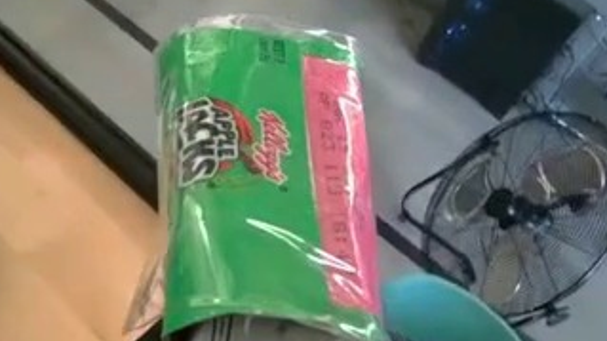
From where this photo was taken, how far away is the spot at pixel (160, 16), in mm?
2305
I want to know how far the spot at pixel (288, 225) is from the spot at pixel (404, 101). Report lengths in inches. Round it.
100
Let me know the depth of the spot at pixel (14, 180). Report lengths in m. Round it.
0.39
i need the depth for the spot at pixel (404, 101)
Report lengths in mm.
2572
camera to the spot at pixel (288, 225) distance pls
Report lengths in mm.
84
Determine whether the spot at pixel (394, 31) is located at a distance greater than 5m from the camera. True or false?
false
